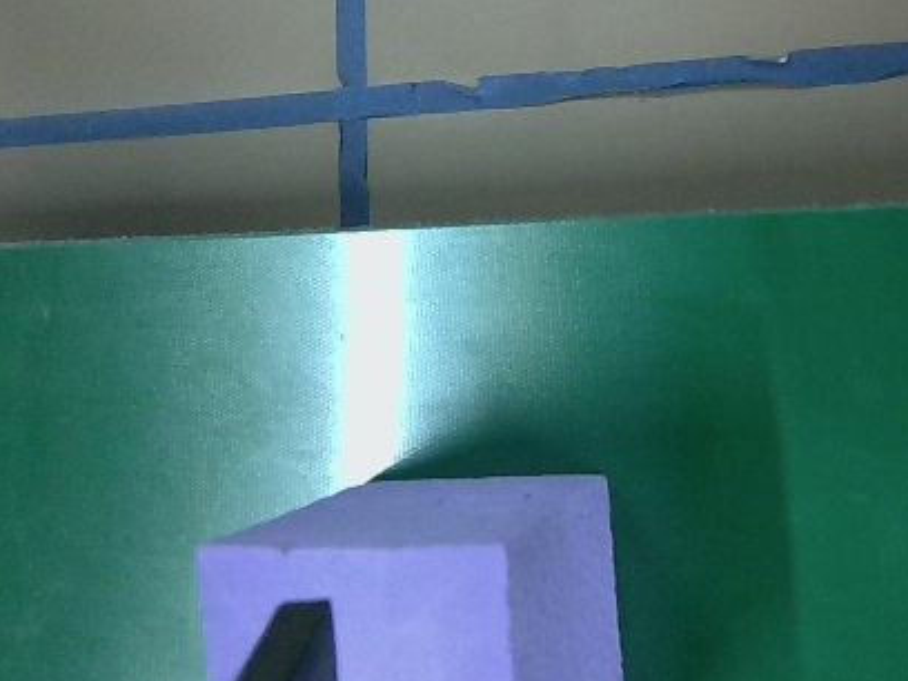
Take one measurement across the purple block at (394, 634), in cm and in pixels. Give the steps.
Physical span: about 8.1 cm
Endpoints: (204, 642), (617, 625)
Span in pixels = sqrt((617 - 204)^2 + (642 - 625)^2) = 413 px
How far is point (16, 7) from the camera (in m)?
0.36
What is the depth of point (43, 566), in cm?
26.4
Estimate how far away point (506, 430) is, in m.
0.23
